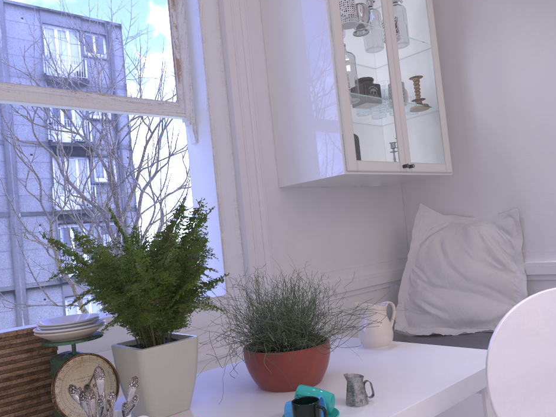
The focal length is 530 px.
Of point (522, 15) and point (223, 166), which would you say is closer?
point (223, 166)

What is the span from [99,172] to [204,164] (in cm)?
343

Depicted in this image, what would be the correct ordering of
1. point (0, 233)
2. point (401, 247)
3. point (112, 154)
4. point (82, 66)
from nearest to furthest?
1. point (82, 66)
2. point (401, 247)
3. point (112, 154)
4. point (0, 233)

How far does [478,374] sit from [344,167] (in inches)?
37.7

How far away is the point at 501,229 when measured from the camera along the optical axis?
8.33 feet

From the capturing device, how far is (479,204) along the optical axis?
8.68ft

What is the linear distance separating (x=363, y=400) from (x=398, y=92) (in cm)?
155

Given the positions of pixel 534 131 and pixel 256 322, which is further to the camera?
pixel 534 131

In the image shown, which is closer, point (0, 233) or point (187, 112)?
point (187, 112)

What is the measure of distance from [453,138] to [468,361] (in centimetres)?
156

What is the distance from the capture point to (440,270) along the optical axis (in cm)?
255

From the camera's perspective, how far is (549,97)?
7.82 feet

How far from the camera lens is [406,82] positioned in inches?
95.0

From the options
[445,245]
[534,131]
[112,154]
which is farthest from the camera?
[112,154]

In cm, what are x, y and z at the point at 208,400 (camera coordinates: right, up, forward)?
(-18, -49, 135)

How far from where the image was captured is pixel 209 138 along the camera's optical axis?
2.18 metres

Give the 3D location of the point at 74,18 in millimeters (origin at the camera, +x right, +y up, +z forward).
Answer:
(-750, 700, 1950)

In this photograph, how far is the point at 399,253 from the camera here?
9.52 ft

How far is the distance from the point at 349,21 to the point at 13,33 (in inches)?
49.7

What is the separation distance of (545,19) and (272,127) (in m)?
1.33

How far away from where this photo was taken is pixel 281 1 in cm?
229

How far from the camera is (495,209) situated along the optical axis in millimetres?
2589

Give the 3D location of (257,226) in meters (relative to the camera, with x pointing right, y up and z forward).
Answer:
(-0.09, -0.08, 2.23)
